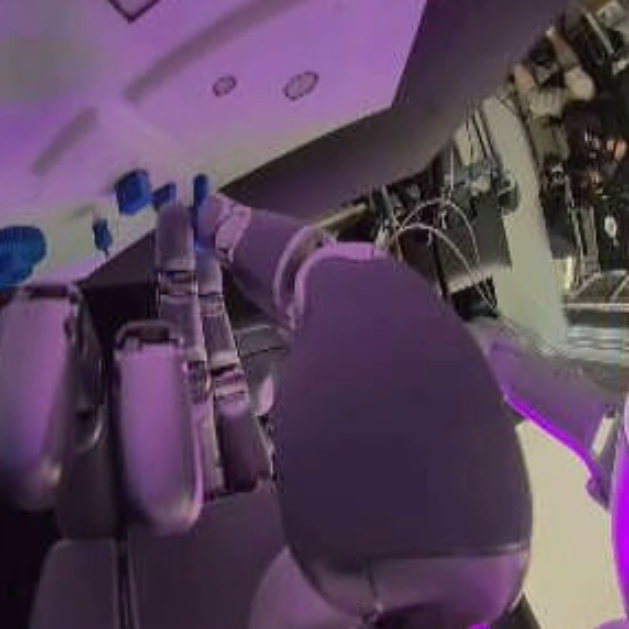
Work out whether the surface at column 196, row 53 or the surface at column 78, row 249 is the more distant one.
The surface at column 78, row 249.
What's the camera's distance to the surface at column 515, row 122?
2451 mm.
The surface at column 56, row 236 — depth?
175 mm.
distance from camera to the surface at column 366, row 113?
251 mm.
